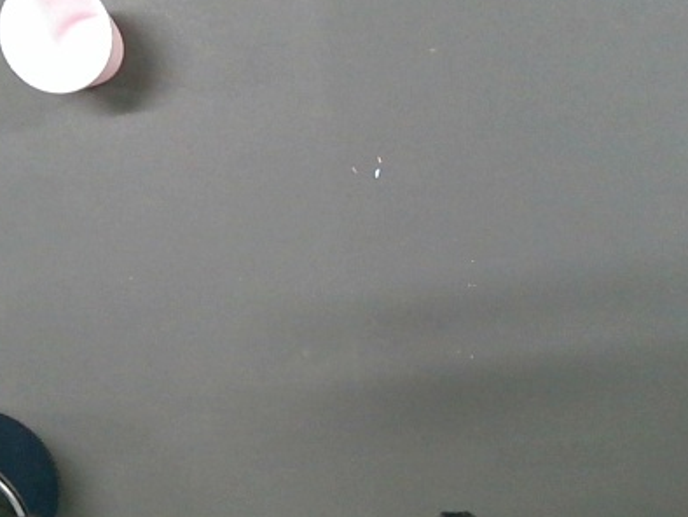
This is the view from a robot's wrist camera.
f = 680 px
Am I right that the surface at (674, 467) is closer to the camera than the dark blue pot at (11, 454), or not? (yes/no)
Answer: No
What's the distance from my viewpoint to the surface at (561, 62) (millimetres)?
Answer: ~564 mm
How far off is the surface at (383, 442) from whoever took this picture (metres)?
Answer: ~0.616 m
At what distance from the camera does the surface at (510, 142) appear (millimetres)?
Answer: ~573 mm
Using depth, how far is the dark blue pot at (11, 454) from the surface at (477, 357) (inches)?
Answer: ~16.4 in
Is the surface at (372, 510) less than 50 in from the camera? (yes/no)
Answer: Yes
